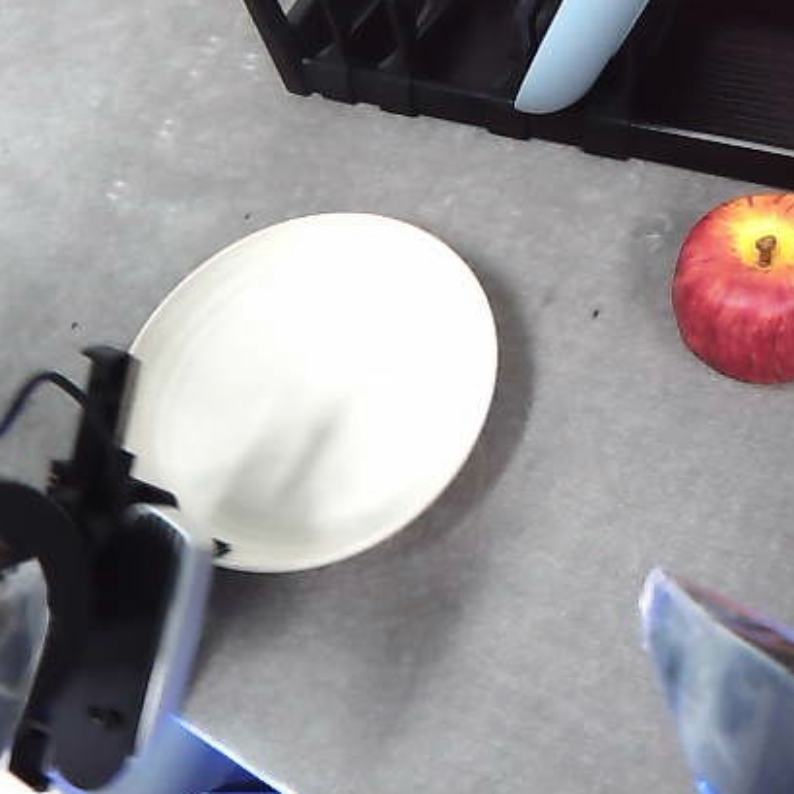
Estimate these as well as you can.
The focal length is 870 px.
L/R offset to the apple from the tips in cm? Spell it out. Right: sixteen centimetres
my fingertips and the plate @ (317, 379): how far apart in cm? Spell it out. Thirty-two centimetres
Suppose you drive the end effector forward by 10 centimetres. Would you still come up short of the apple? Yep
